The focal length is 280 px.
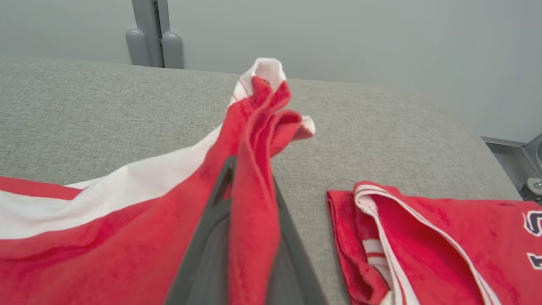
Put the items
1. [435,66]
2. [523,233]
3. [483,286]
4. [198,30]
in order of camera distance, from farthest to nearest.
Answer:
[435,66] → [198,30] → [523,233] → [483,286]

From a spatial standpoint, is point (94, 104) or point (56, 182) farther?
point (94, 104)

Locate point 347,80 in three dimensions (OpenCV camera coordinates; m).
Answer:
(0.168, -0.159, 0.631)

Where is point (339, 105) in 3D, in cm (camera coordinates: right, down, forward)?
(7.3, -5.0, 30.5)

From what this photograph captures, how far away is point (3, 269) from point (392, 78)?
2.225ft

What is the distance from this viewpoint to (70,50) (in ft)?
1.763

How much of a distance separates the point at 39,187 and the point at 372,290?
0.219 m

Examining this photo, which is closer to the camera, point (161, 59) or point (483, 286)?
point (483, 286)

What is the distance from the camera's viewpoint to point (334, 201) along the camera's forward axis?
210 millimetres

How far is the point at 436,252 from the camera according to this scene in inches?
7.69

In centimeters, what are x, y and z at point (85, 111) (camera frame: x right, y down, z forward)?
(-16.4, -3.6, 23.4)

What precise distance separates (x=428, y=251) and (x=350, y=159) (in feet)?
0.301

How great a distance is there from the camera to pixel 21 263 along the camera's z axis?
137 millimetres

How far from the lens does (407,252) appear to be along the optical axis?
0.190 metres

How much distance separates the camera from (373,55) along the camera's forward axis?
0.583m

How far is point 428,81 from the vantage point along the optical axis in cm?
63.7

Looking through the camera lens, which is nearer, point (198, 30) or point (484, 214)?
point (484, 214)

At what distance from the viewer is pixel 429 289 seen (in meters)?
0.175

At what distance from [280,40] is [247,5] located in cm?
9.4

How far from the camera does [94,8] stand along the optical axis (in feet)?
1.565

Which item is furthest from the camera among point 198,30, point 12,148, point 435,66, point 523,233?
point 435,66

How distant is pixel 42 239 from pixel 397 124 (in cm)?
31.5

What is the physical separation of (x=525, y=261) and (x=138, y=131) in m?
0.308
